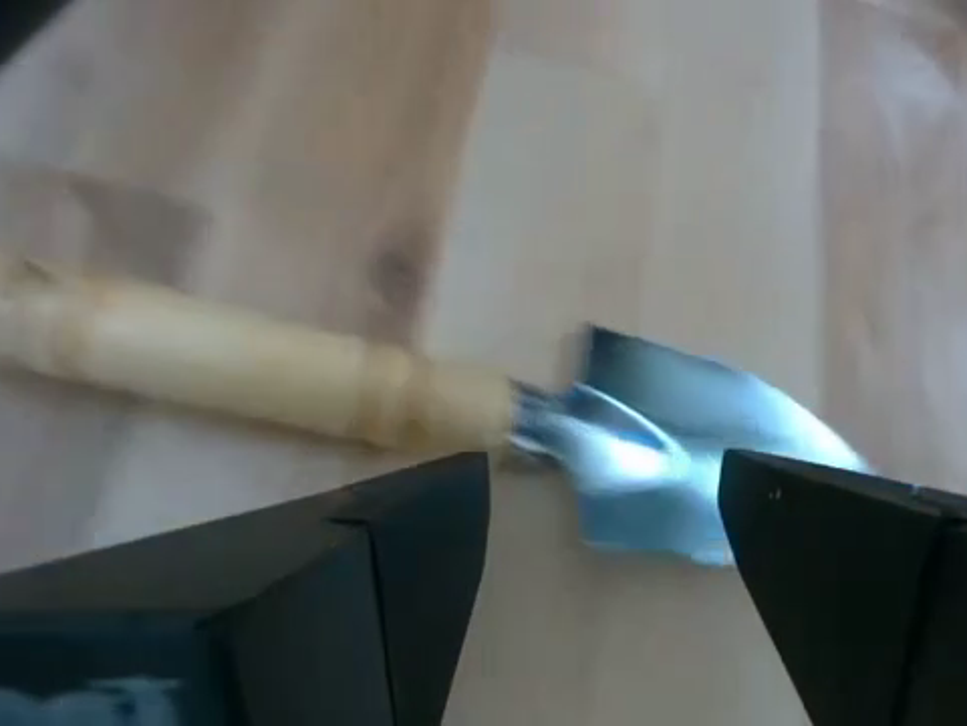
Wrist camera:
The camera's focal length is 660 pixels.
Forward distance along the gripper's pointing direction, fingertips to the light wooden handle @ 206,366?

about 8 mm

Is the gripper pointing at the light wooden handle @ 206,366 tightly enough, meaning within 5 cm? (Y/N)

N

